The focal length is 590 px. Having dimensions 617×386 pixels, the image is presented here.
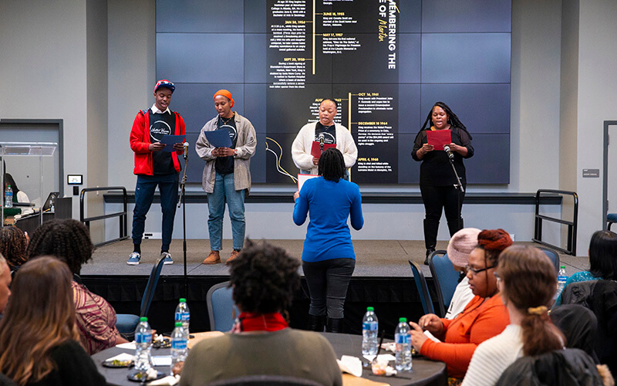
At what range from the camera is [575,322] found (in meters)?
2.21

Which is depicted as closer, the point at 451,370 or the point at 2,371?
the point at 2,371

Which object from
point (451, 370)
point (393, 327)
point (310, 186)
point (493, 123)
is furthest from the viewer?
point (493, 123)

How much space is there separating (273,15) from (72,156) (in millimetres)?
3181

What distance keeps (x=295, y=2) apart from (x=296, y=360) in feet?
22.4

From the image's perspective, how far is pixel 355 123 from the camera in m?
7.85

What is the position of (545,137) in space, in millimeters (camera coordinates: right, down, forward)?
(3229, -751, 8023)

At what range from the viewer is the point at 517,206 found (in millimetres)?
7879

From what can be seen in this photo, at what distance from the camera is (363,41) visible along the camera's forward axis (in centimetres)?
781

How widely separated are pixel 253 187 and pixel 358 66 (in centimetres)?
216

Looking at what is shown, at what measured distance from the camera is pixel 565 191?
7387 millimetres

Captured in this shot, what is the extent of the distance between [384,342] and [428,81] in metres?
5.70

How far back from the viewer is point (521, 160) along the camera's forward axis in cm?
805

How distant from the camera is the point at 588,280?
3.04m

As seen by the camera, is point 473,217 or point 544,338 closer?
point 544,338

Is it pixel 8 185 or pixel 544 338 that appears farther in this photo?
pixel 8 185

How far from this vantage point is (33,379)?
1735 mm

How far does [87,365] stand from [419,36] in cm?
693

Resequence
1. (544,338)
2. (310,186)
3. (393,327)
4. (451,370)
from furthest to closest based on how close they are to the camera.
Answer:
(393,327)
(310,186)
(451,370)
(544,338)

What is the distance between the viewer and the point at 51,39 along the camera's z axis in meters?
7.45

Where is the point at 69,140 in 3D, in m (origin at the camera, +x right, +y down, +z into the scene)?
(-3.03, -0.66, 7.49)

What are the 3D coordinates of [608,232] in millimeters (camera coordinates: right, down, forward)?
(1567, 208, 3082)

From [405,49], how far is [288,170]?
2.25 m
